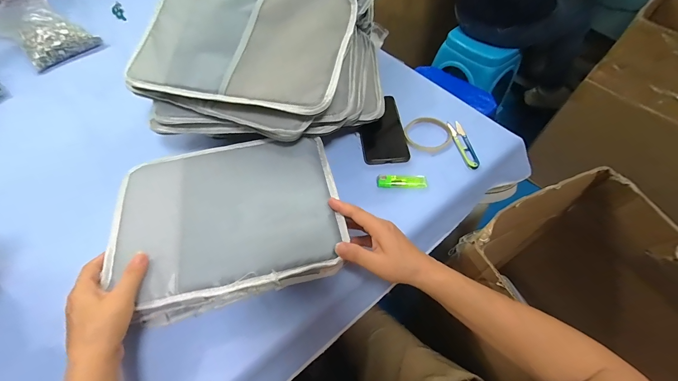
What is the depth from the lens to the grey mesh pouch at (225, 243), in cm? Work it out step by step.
Edge pixels: (103, 268), (338, 196)
Physical size parallel to the image plane ≈ 33.5 cm
Size in the image = √((338 − 103)² + (268 − 196)²) = 246 px
Focal length ≈ 300 px
Depth = focal length × physical size / size in the image = 300 × 33.5 / 246 = 40.9 cm
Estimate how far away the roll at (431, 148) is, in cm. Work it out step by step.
Edge pixels: (404, 135), (452, 135)
Physical size parallel to the image plane ≈ 8.9 cm
Size in the image = 452 − 404 = 48 px
Depth = focal length × physical size / size in the image = 300 × 8.9 / 48 = 55.6 cm
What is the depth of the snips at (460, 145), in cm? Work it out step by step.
Edge pixels: (454, 121), (476, 168)
Physical size parallel to the image plane ≈ 9.5 cm
Size in the image = √((476 − 454)² + (168 − 121)²) = 52 px
Depth = focal length × physical size / size in the image = 300 × 9.5 / 52 = 54.8 cm
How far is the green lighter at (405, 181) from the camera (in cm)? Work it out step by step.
Edge pixels: (376, 181), (427, 182)
Physical size parallel to the image plane ≈ 8.4 cm
Size in the image = √((427 − 376)² + (182 − 181)²) = 51 px
Depth = focal length × physical size / size in the image = 300 × 8.4 / 51 = 49.4 cm
